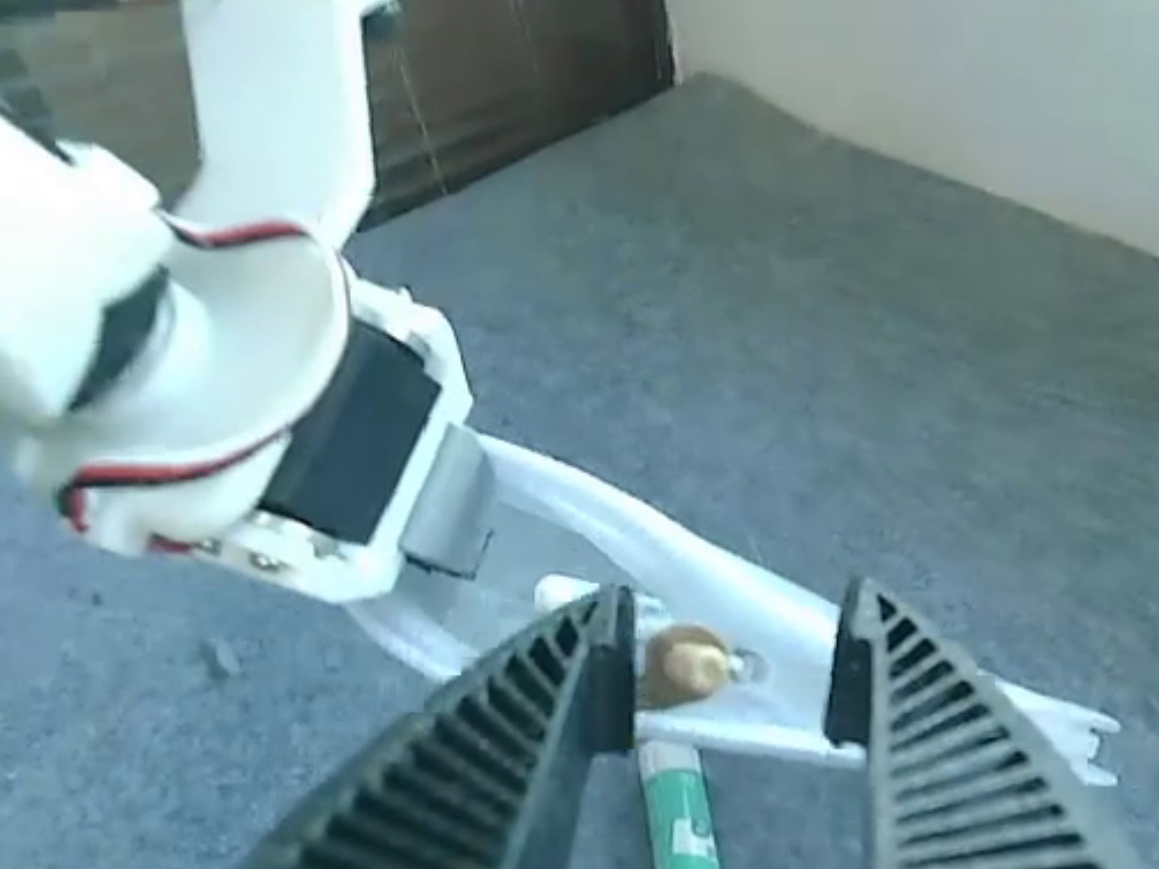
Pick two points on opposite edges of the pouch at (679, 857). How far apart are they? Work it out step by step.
Actual span ≈ 2.0 cm
Endpoints: (652, 862), (718, 852)
Apparent span = √((718 − 652)² + (862 − 852)²) = 67 px
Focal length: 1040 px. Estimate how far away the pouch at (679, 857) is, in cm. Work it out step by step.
Depth = focal length × actual span ÷ apparent span = 1040 × 2.0 ÷ 67 = 31.0 cm
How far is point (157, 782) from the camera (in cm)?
38.1
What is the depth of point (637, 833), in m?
0.337
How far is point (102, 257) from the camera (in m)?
0.128
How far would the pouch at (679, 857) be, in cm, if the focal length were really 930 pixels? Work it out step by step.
Depth = focal length × actual span ÷ apparent span = 930 × 2.0 ÷ 67 = 27.8 cm
